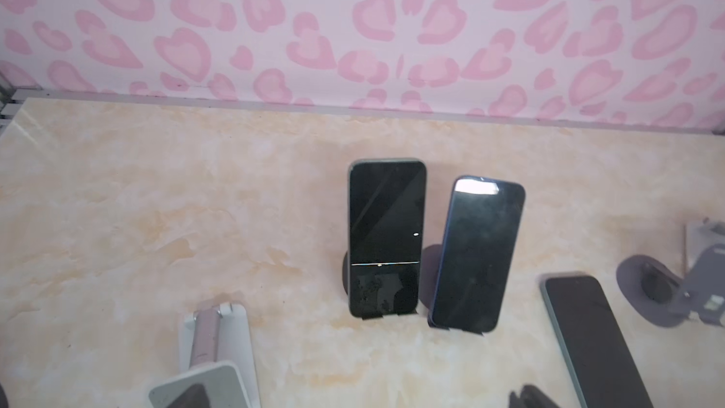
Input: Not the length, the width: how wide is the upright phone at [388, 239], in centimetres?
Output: 7.0 centimetres
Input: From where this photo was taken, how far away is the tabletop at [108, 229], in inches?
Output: 14.9 inches
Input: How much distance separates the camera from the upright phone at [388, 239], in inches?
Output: 11.9 inches
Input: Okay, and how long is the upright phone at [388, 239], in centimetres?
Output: 14.5 centimetres
